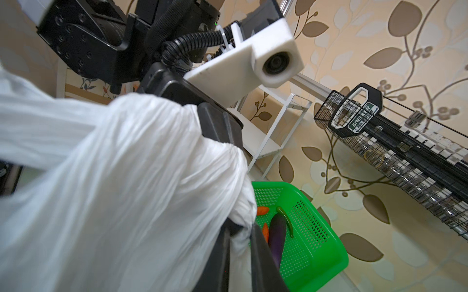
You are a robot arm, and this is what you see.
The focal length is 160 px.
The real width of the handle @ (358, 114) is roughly 8 cm.
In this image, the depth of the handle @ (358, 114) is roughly 41 cm.
